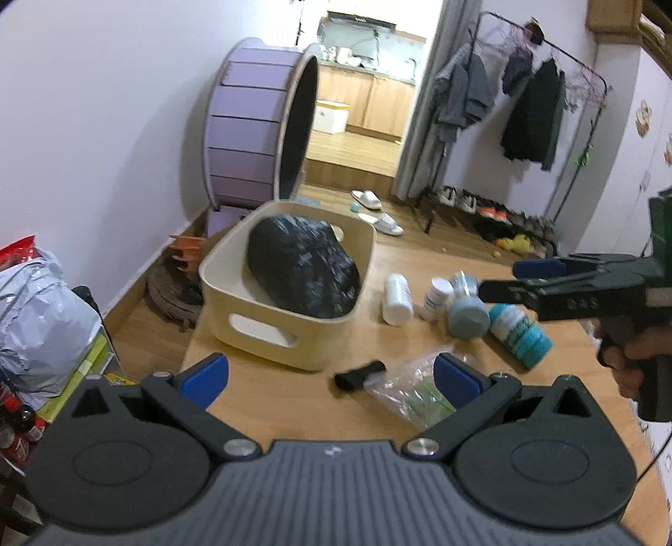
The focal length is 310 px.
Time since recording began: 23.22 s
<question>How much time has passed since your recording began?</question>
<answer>23.22 s have passed since the recording began.</answer>
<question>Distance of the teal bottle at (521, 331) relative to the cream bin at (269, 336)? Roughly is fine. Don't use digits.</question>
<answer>twenty-seven centimetres</answer>
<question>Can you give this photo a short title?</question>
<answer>Cluttered tabletop in a home</answer>
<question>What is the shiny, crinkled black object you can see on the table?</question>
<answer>It looks like a filled black plastic bag.</answer>
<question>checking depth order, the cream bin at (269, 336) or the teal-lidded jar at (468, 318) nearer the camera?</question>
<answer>the cream bin</answer>
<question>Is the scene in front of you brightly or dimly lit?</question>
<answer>The scene is brightly lit.</answer>
